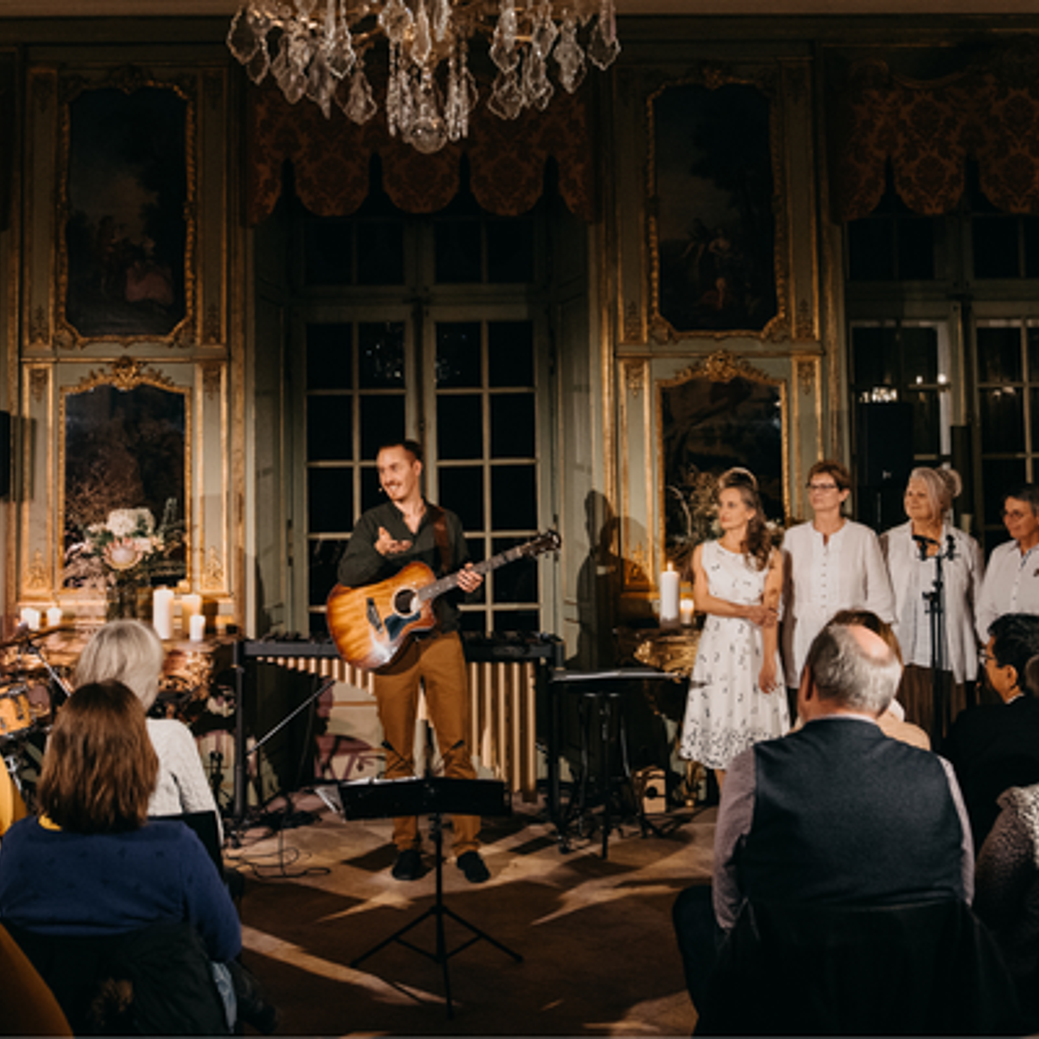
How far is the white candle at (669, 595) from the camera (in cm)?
567.6
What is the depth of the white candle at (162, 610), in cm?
587.5
